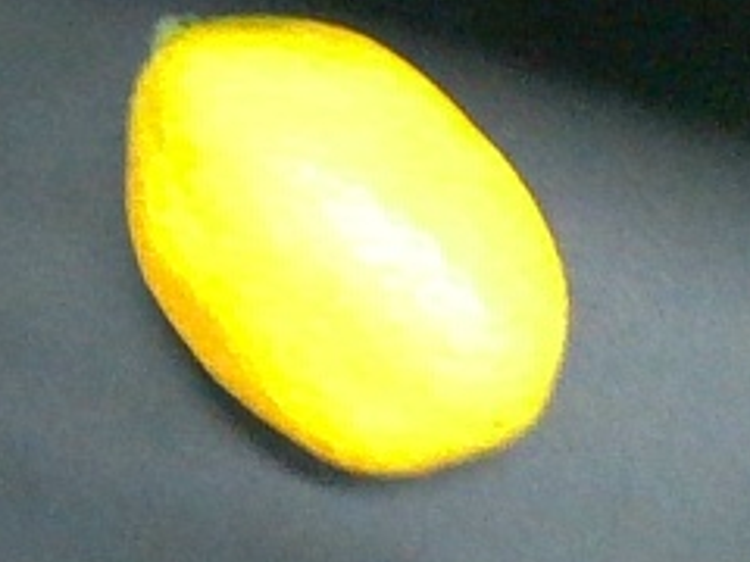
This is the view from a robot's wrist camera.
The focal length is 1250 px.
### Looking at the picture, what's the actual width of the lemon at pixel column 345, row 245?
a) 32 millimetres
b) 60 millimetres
b

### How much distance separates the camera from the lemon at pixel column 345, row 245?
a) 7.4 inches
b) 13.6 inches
a

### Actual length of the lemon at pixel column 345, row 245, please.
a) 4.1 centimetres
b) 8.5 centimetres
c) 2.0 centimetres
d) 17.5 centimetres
b

